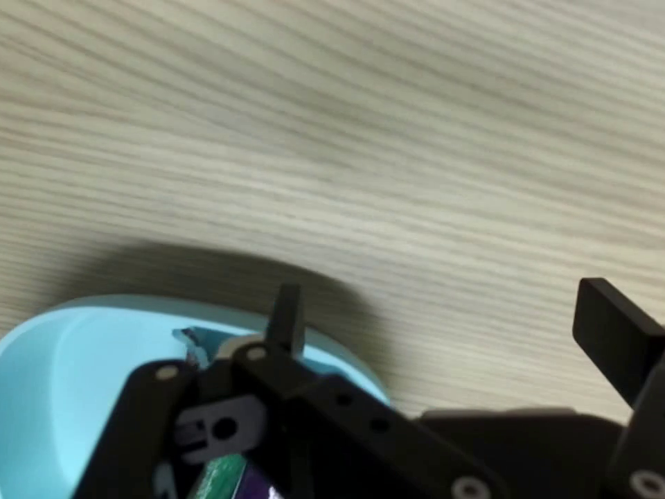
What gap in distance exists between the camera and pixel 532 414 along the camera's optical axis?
9.8 cm

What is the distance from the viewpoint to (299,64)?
17.9cm

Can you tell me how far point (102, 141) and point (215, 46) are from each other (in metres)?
0.06

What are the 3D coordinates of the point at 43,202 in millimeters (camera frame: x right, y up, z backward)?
(-117, 19, -209)

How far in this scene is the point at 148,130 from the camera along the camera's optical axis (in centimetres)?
19.3

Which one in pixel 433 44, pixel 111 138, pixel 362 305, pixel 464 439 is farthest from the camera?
pixel 362 305

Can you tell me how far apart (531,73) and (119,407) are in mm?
162

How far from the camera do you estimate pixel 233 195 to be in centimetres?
20.2

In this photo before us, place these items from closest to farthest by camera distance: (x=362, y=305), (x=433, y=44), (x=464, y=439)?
(x=464, y=439)
(x=433, y=44)
(x=362, y=305)

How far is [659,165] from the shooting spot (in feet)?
0.61

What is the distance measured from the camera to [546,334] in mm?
220

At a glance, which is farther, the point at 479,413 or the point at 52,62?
the point at 52,62

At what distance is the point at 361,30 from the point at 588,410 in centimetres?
19.7

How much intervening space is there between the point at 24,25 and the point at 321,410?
0.573 feet

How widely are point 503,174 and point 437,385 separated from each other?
4.09 inches

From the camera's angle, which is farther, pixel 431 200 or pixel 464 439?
pixel 431 200

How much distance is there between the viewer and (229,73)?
182mm

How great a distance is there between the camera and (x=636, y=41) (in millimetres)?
168

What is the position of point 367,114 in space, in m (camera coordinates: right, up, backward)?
(0.013, 0.049, -0.185)

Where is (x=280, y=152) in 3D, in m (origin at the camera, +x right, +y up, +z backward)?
(-0.019, 0.037, -0.193)

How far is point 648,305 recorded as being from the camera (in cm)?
21.1

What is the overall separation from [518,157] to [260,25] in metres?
0.10

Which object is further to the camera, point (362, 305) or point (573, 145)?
point (362, 305)
